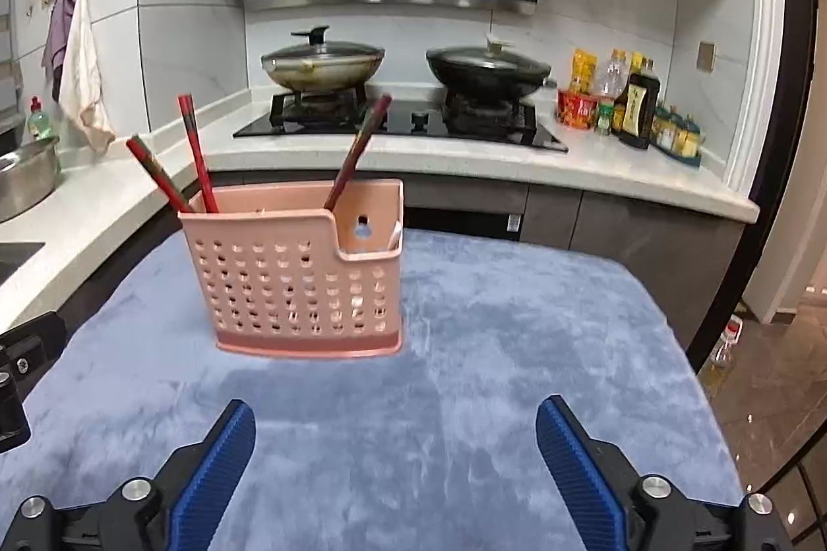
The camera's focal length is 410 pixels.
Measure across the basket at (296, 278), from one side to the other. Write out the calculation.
Physical span ~ 15.8 cm
Opposite edges: (290, 183), (296, 356)
Span in pixels = sqrt((296 - 290)**2 + (356 - 183)**2) = 173 px
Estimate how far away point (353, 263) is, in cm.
31.8
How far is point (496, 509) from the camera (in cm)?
24.6
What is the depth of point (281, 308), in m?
0.342
